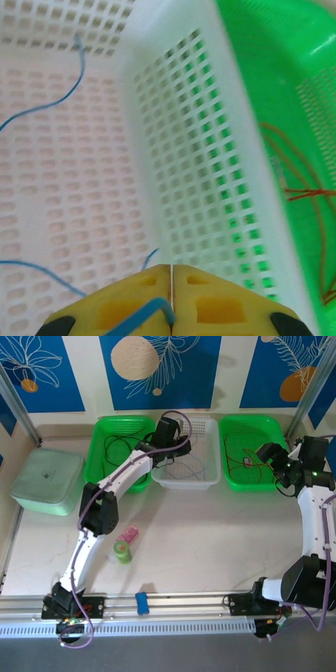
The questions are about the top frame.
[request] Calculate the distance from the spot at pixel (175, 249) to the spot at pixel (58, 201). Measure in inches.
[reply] 3.9
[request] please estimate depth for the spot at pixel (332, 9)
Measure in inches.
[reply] 16.9
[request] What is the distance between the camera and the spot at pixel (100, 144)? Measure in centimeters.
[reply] 26.2
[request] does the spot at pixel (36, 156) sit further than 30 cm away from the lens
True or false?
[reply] False
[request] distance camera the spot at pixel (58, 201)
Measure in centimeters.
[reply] 23.0
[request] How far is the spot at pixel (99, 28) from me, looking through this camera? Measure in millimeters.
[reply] 254
